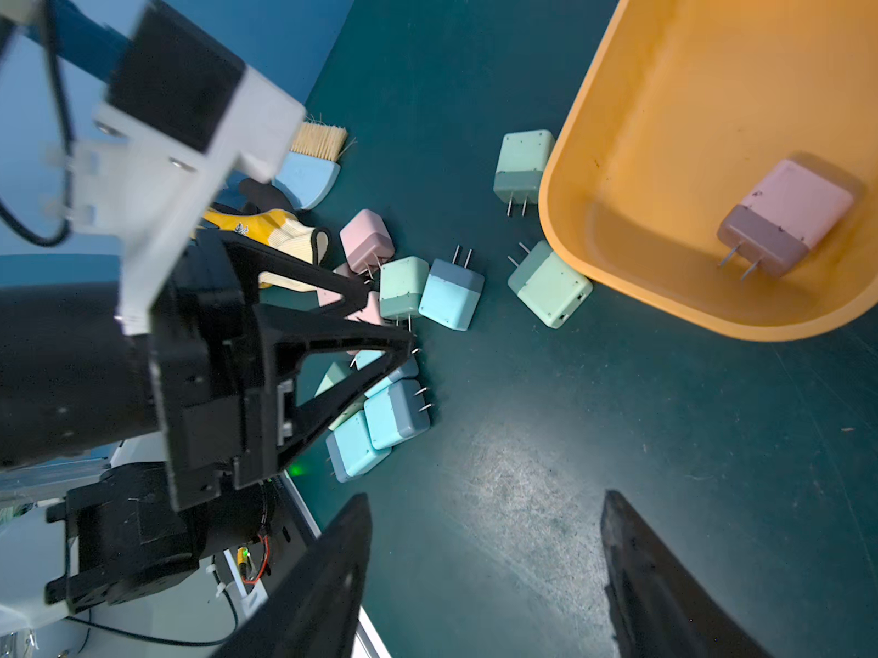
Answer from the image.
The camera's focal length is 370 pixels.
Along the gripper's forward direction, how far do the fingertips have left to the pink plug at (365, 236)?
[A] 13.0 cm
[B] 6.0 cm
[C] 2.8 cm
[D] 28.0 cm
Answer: [D]
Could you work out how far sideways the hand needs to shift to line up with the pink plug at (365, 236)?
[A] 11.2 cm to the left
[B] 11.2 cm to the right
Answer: [A]
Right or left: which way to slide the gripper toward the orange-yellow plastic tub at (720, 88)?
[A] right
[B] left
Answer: [A]
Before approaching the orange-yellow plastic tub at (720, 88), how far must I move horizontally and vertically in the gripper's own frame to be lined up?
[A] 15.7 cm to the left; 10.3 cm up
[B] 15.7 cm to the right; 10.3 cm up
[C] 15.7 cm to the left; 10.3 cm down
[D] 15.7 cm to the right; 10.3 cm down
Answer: [B]
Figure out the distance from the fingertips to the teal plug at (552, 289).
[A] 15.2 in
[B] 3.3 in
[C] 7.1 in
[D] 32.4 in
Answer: [C]
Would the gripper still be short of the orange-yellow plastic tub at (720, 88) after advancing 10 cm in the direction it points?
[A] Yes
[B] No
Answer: [A]
